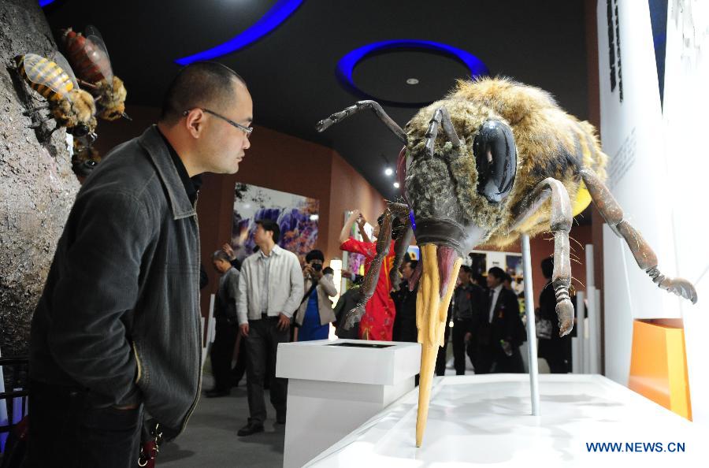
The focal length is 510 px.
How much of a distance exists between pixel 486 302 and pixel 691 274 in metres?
4.65

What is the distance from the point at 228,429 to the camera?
4.18m

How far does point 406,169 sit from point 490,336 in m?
5.19

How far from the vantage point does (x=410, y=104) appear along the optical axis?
7.54 meters

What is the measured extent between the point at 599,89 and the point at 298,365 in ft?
9.43

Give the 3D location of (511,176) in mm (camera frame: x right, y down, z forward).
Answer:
(388, -141, 1254)

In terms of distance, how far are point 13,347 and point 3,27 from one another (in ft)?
6.78

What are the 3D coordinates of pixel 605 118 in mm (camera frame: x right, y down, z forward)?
(1501, -690, 3037)

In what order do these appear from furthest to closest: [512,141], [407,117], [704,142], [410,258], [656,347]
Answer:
[407,117], [410,258], [656,347], [704,142], [512,141]

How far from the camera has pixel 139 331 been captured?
4.08 ft

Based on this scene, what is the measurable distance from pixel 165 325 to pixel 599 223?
304cm

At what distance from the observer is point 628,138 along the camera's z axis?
7.93 feet

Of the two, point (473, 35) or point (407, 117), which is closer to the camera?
point (473, 35)

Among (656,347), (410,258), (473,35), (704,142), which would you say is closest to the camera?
(704,142)

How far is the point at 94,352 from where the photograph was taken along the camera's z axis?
1085 millimetres

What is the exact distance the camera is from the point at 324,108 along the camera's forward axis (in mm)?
8016

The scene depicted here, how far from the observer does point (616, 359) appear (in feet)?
9.24

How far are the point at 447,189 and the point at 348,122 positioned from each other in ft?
23.7

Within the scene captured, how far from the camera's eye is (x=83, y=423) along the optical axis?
46.2 inches

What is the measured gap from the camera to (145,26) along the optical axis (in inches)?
229

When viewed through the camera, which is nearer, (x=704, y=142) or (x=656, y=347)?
(x=704, y=142)

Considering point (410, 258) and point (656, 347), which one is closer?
point (656, 347)

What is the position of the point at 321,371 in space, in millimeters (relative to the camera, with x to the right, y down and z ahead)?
(-126, 517, 1910)
